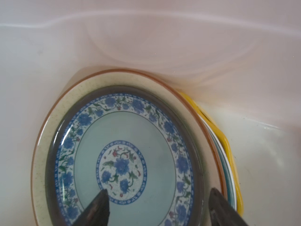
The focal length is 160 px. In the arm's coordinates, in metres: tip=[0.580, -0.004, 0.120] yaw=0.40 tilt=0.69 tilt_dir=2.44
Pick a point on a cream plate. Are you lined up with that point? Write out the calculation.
Cream plate: at (40, 165)
Spot straight below the gripper: (172, 179)
Gap right in the image ≈ -0.131 m
Gap up in the image ≈ 0.006 m
Image right, in the arm's axes = (cos(yaw), sin(yaw)) = (cos(0.40), sin(0.40)) = (0.921, 0.389)
Image up, in the arm's axes = (-sin(yaw), cos(yaw)) = (-0.389, 0.921)
Move = gap right × image right + gap up × image up = -0.131 × (0.921, 0.389) + 0.006 × (-0.389, 0.921) = (-0.123, -0.045) m
Target = tip + move = (0.580, -0.004) + (-0.123, -0.045) = (0.457, -0.049) m
Length of the move = √((-0.123)² + (-0.045)²) = 0.131 m
Lined up (within 0.02 m)? 0.131 ≥ 0.02, so no
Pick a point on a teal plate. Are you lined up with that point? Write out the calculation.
Teal plate: at (123, 165)
Spot straight below the gripper: (172, 179)
Gap right in the image ≈ -0.047 m
Gap up in the image ≈ 0.007 m
Image right, in the arm's axes = (cos(yaw), sin(yaw)) = (cos(0.40), sin(0.40)) = (0.921, 0.389)
Image up, in the arm's axes = (-sin(yaw), cos(yaw)) = (-0.389, 0.921)
Move = gap right × image right + gap up × image up = -0.047 × (0.921, 0.389) + 0.007 × (-0.389, 0.921) = (-0.046, -0.012) m
Target = tip + move = (0.580, -0.004) + (-0.046, -0.012) = (0.534, -0.016) m
Length of the move = √((-0.046)² + (-0.012)²) = 0.048 m
Lined up (within 0.02 m)? 0.048 ≥ 0.02, so no
